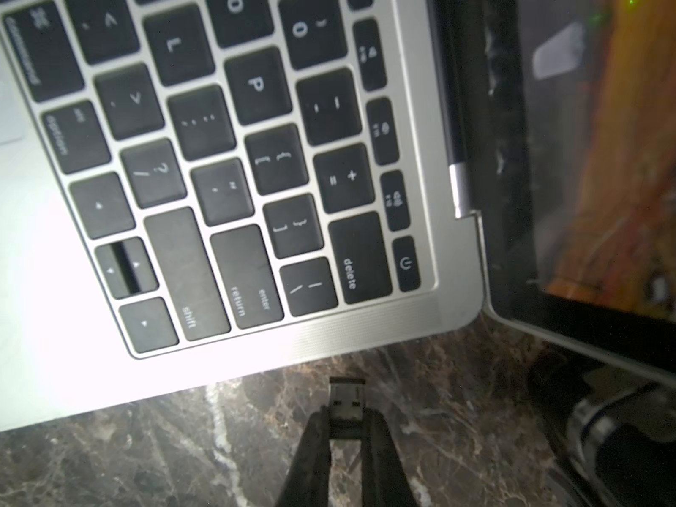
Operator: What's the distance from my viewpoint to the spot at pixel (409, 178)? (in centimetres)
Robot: It's roughly 8.7 cm from the lens.
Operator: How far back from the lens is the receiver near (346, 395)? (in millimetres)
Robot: Looks like 103 mm.
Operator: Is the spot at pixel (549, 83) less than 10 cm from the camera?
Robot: yes
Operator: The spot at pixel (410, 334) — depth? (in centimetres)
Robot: About 9.5 cm.
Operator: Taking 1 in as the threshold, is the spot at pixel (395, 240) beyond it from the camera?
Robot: yes
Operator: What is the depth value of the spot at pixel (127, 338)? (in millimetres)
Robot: It's about 97 mm away.
